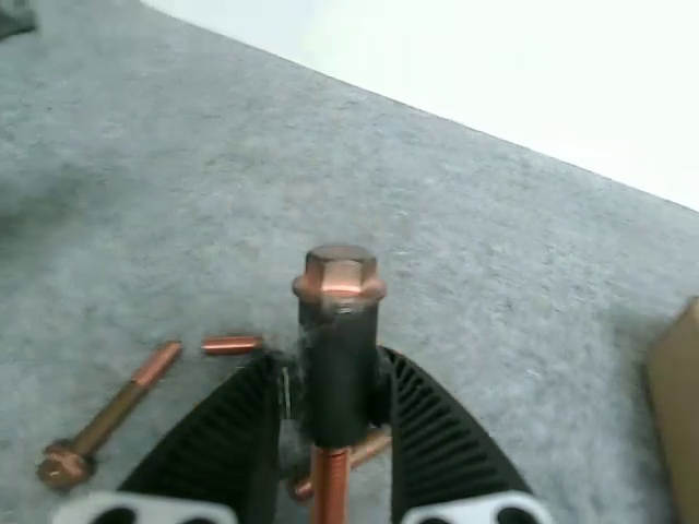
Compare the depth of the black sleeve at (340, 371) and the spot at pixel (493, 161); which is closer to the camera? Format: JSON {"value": "black sleeve at (340, 371)"}
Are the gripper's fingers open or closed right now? The gripper is closed around a dark cylindrical piece with a bolt through it.
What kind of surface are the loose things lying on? A grey, mottled flat surface
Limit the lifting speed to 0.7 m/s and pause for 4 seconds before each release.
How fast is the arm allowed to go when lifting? 0.7 m/s
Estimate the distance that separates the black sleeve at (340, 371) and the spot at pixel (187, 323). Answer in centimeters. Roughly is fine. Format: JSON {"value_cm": 16}
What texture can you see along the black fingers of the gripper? Ridges running across them
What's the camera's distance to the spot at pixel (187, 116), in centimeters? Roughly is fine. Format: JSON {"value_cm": 41}
